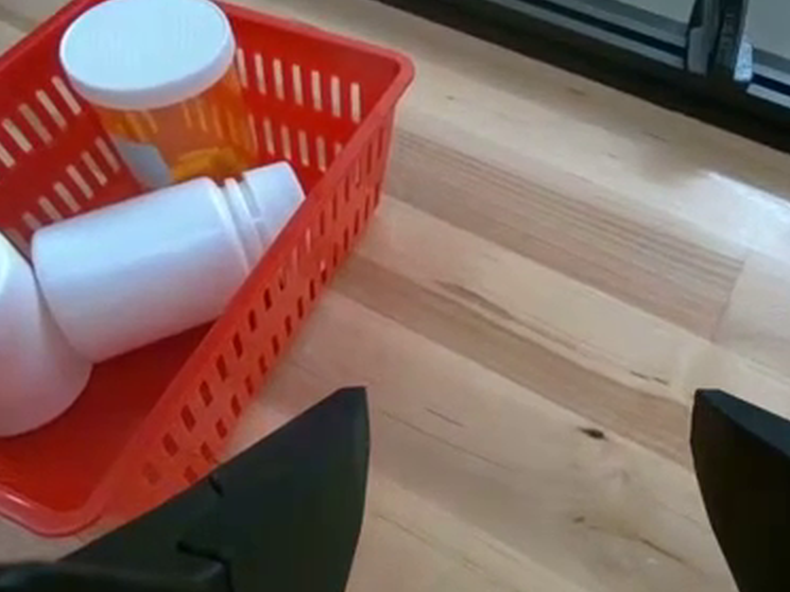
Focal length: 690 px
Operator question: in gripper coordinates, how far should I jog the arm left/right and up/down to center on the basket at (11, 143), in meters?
left 0.146 meters; up 0.027 meters
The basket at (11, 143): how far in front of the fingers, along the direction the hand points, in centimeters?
roughly 10.4 centimeters
